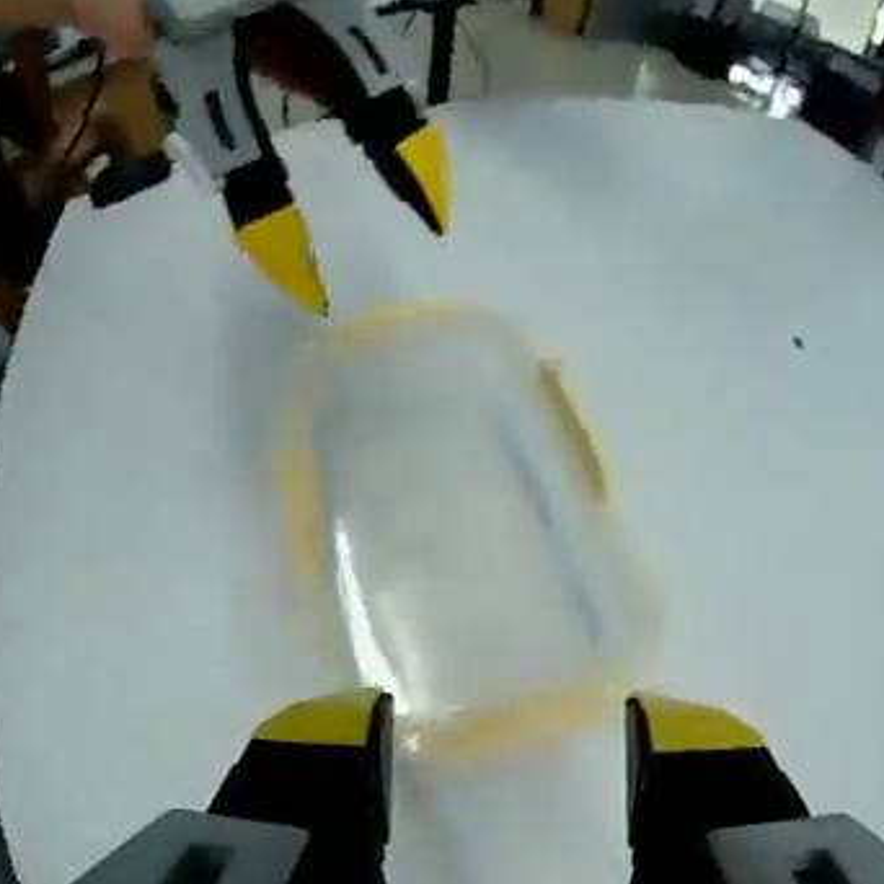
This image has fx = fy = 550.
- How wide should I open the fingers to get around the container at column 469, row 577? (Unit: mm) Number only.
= 165
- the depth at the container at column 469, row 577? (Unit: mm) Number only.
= 248
